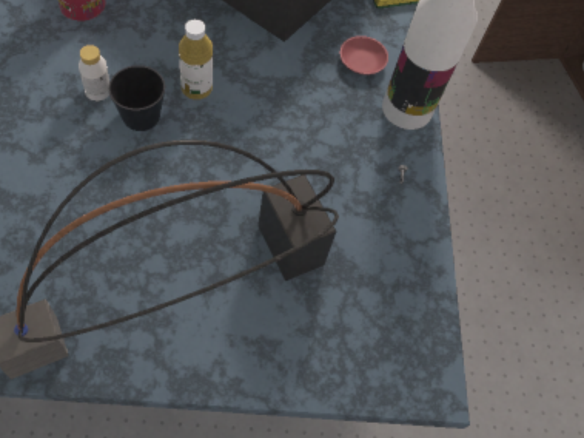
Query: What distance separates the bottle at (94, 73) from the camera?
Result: From the lens, the bottle at (94, 73) is about 106.2 centimetres away.
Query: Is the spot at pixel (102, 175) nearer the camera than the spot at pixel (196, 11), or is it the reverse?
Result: Of the spot at pixel (196, 11) and the spot at pixel (102, 175), the one nearer the lens is the spot at pixel (102, 175).
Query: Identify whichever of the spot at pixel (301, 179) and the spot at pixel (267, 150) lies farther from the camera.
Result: As for the spot at pixel (301, 179) and the spot at pixel (267, 150), the farther away is the spot at pixel (267, 150).
